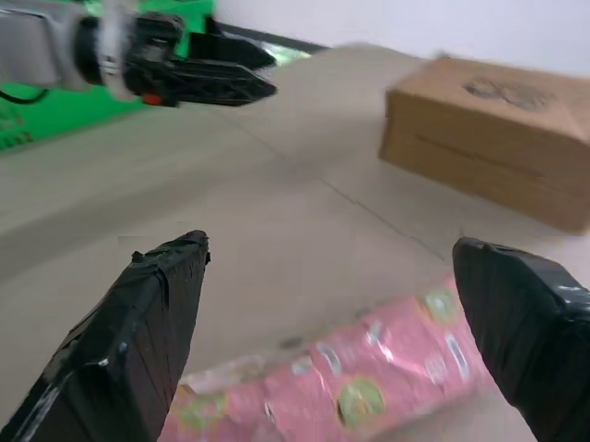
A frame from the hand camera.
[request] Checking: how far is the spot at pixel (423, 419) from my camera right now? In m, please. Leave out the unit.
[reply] 0.202
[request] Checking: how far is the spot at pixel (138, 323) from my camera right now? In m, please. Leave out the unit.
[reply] 0.061
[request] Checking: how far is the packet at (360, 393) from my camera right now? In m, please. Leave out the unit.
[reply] 0.192
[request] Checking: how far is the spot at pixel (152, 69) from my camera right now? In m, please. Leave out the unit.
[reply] 0.259
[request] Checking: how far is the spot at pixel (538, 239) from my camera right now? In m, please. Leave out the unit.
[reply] 0.307
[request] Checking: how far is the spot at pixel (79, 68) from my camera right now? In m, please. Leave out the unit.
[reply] 0.266
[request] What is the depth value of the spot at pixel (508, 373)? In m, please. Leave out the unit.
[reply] 0.074
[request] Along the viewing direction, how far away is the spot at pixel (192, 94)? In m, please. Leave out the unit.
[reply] 0.270
